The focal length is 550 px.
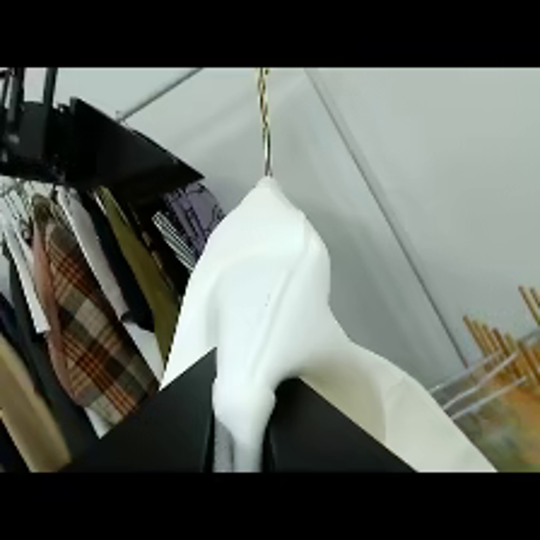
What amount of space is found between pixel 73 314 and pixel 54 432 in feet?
0.839

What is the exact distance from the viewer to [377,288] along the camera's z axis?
51.68 inches

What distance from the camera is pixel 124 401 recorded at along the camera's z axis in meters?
1.137

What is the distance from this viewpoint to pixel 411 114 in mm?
1117

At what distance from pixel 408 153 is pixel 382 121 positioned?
8.7 cm

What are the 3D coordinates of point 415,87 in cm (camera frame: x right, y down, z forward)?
(35.6, -41.6, 108.8)

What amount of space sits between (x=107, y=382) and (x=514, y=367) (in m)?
0.785

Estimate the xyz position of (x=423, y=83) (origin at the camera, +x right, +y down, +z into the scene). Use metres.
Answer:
(0.367, -0.421, 1.077)

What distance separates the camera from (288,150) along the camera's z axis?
128.0 centimetres

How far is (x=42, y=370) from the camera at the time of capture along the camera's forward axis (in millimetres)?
1185

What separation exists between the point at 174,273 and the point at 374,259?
1.569 ft

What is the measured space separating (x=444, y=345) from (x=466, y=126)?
0.500 metres

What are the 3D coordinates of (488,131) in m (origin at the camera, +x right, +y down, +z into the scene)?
(0.476, -0.315, 1.040)

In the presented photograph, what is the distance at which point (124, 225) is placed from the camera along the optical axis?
1.175 m

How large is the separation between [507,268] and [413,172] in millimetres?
275

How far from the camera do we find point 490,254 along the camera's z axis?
1.134m

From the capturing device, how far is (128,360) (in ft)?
3.729

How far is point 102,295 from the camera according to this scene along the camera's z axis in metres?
1.155
